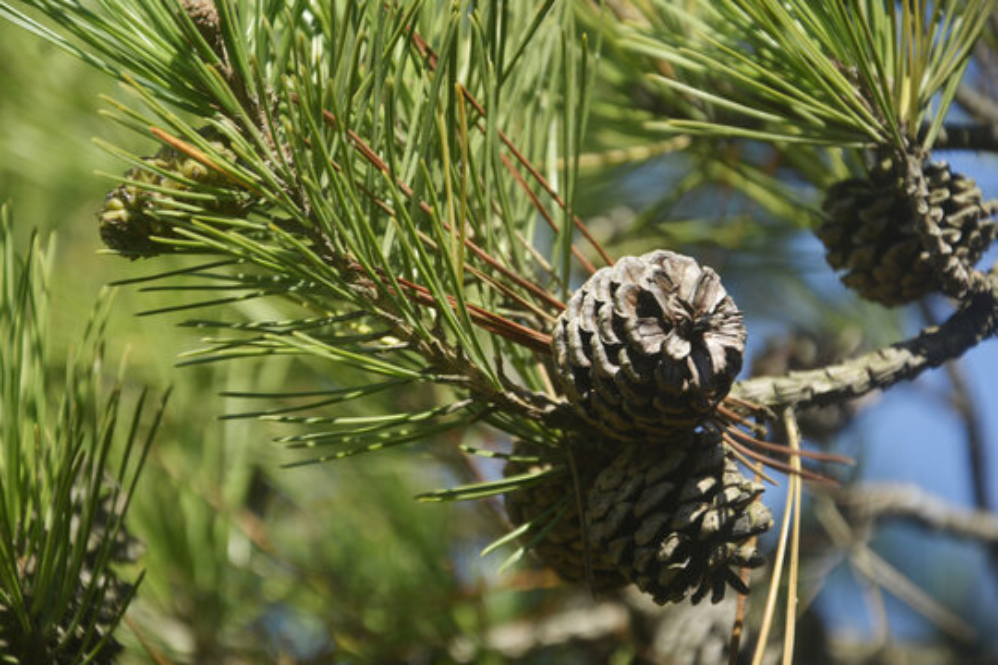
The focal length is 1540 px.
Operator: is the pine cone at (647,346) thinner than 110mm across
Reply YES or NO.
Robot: YES
